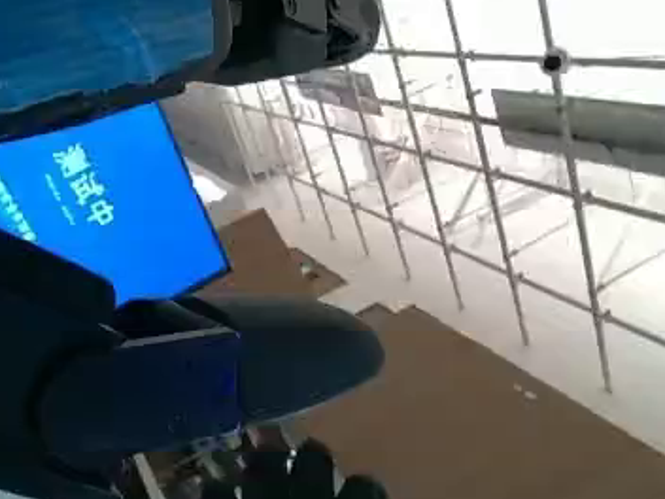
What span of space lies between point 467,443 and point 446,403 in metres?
0.27

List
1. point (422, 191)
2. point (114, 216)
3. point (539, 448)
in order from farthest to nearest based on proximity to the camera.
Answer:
point (422, 191) → point (539, 448) → point (114, 216)

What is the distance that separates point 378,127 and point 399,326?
1.54 m

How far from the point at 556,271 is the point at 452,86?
3.790 ft

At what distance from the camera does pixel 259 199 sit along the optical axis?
5696mm

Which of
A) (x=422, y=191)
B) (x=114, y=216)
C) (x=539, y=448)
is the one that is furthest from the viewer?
(x=422, y=191)

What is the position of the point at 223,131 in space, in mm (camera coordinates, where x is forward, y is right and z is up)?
(5631, -834, 898)

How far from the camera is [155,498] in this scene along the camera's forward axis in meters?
3.23

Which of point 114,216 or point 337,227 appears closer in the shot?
point 114,216

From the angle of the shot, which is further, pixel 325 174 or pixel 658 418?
pixel 325 174

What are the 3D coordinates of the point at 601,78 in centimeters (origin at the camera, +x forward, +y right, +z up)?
(337.9, 114.2, 73.2)

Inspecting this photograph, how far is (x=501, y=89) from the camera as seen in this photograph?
3.94 meters

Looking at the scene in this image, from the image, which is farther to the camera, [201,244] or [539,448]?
[539,448]

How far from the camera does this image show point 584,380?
3.75 metres

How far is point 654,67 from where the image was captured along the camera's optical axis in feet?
10.22

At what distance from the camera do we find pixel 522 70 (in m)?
3.77

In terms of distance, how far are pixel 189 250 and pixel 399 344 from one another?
293.9 centimetres

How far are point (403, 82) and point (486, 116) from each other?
22.99 inches

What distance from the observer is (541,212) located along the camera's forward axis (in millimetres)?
4088

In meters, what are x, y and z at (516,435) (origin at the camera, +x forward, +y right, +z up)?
(3.279, 0.780, -0.801)

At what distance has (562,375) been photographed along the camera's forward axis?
3.85 meters

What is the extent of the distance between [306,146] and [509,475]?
3.20m

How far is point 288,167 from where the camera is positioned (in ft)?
18.62
